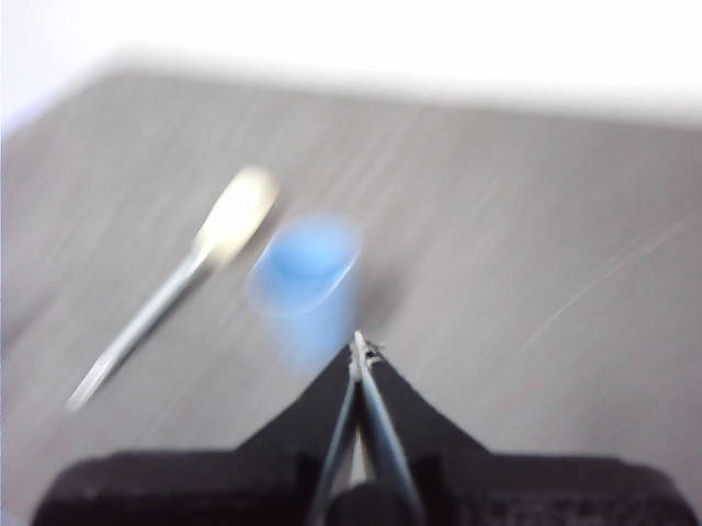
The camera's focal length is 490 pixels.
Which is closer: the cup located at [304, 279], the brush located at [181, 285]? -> The closer one is the cup.
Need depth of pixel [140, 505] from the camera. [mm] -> Approximately 53 mm.
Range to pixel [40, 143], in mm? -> Maybe 846 mm.
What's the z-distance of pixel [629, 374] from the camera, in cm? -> 45.4 cm, roughly.
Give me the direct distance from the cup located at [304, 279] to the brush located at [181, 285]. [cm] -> Around 18.4 cm, point to point.
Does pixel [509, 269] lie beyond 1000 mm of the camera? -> nope
